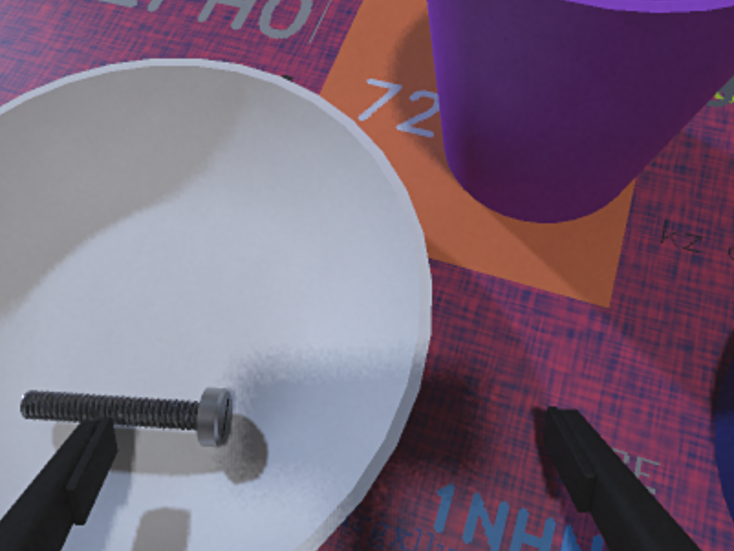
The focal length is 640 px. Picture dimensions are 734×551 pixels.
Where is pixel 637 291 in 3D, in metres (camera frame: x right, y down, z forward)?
(0.078, 0.005, 0.187)

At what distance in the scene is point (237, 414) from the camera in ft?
0.564

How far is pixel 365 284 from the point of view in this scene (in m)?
0.176

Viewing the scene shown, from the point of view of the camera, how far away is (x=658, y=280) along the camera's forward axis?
0.618ft

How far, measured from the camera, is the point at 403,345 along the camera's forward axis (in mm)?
157

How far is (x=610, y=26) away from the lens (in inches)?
4.45

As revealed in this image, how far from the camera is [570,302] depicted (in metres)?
0.187

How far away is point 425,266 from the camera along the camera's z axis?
162 mm

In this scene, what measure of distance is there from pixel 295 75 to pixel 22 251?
10.9 cm

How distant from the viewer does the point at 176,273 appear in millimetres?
191

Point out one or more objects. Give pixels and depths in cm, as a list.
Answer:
- bolt [138, 412]: 16.3 cm
- cup [590, 61]: 12.3 cm
- bowl [141, 293]: 18.9 cm

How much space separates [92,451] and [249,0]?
18.0 centimetres

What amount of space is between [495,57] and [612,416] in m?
0.099

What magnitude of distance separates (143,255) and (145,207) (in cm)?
1.7

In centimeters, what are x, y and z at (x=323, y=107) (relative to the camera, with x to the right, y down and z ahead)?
(-1.3, -4.9, 18.4)
